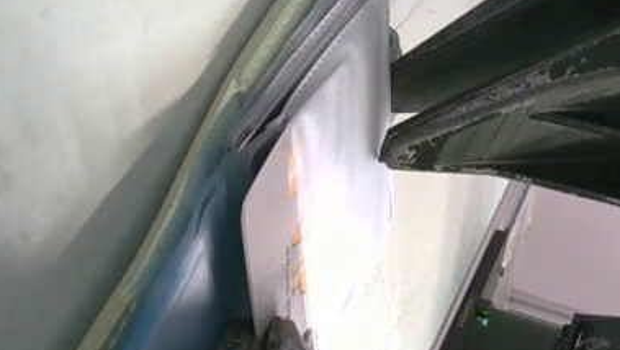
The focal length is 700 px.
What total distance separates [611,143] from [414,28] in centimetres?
7.6

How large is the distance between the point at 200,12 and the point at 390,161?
7.5 centimetres

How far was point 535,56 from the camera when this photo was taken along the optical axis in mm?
178

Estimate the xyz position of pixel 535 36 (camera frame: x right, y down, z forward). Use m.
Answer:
(0.053, -0.032, 0.174)

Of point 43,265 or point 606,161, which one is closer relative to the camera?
point 43,265

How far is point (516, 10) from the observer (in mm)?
169

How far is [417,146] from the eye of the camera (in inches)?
6.72

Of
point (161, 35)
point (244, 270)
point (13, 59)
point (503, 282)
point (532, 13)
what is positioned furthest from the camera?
point (503, 282)

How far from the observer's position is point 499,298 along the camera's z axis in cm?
65.7

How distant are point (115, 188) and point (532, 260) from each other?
0.801m

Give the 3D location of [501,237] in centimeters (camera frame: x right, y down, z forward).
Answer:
(15.3, 5.2, 57.1)

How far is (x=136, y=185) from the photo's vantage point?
0.111 metres

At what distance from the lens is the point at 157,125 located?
11.3 centimetres

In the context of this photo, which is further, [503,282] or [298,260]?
[503,282]

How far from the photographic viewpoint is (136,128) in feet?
0.353

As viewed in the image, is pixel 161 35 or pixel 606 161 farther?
pixel 606 161

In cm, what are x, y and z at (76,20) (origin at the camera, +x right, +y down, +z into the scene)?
(-3.0, -2.0, 9.1)

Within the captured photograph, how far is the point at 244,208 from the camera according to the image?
0.126 m

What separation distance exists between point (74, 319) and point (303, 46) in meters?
0.071

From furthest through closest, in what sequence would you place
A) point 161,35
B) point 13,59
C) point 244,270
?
point 244,270 → point 161,35 → point 13,59

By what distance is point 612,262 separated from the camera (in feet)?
2.616

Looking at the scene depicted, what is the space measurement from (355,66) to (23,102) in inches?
3.59

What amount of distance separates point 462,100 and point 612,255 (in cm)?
70.5
